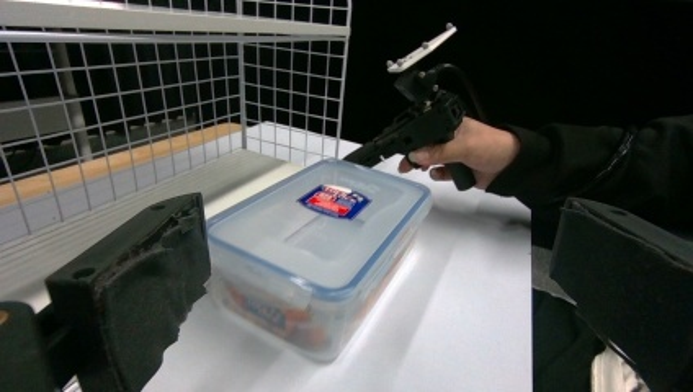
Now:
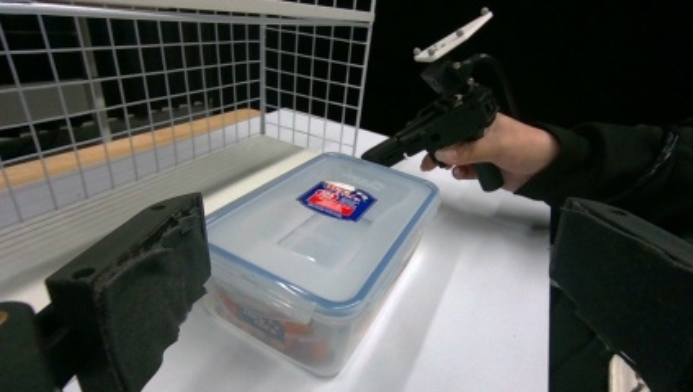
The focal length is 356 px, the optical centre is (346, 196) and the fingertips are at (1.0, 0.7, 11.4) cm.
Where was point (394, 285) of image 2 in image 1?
[389, 278]
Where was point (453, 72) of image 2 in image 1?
[420, 81]
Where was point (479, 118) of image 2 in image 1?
[446, 121]
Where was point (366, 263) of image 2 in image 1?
[360, 256]
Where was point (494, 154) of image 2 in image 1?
[462, 154]
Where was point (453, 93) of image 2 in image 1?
[423, 100]
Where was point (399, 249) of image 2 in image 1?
[391, 244]
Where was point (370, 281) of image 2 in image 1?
[362, 271]
